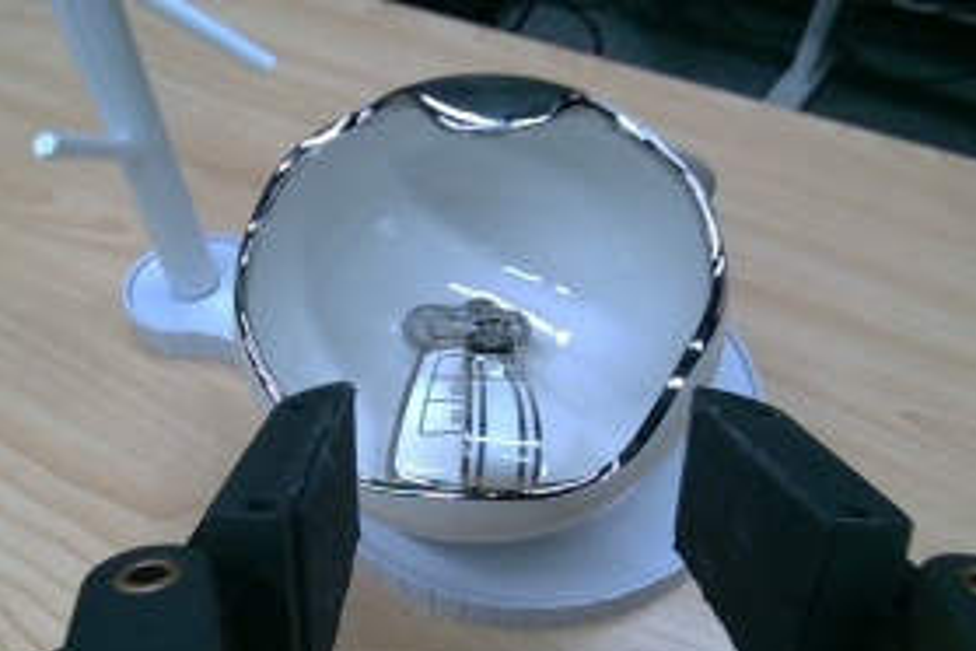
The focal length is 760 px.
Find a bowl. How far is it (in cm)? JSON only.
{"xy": [481, 260], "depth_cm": 26.6}
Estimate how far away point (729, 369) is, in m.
0.28
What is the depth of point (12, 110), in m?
0.42
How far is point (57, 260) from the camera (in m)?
0.34
